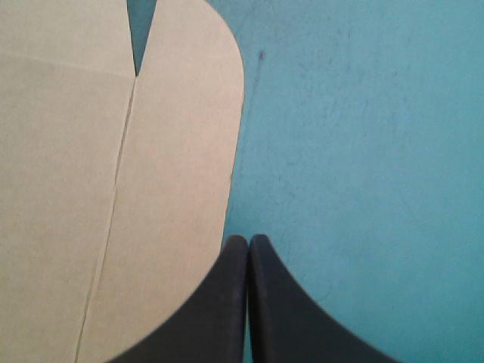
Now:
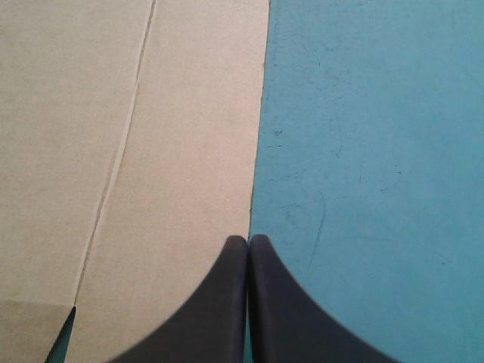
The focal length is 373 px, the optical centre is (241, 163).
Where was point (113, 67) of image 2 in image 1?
[94, 170]
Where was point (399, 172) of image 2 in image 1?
[330, 290]
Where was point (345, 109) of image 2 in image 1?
[296, 227]
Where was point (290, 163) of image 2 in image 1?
hidden
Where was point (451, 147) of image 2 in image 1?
[373, 269]
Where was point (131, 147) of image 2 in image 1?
[111, 255]
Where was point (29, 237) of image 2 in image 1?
[28, 335]
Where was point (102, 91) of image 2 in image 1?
[84, 195]
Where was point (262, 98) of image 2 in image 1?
[226, 211]
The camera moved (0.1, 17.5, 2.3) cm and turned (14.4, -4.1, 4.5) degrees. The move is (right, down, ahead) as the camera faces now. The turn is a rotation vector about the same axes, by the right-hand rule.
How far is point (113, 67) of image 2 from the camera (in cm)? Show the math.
Same point in image 1: (94, 170)
Lens distortion: small
Corrected for the turn = (94, 170) rotated by (-14.4, 4.1, -4.5) degrees = (124, 276)
Parallax in y = 276 - 67 = 209 px
Pixels from centre = 276 - 163 = 113 px
Depth = (focal length * move down - pixels from centre * move ahead) / parallax = (373 * 17.5 - 113 * 2.3) / 209 = (6527.5 - 259.9) / 209 = 6267.6 / 209 = 30.0 cm
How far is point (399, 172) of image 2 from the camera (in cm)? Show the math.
Same point in image 1: (330, 290)
Lens distortion: small
Corrected for the turn = (330, 290) rotated by (-14.4, 4.1, -4.5) degrees = (388, 401)
Parallax in y = 401 - 172 = 229 px
Pixels from centre = 401 - 163 = 238 px
Depth = (focal length * move down - pixels from centre * move ahead) / parallax = (373 * 17.5 - 238 * 2.3) / 229 = (6527.5 - 547.4) / 229 = 5980.1 / 229 = 26.1 cm
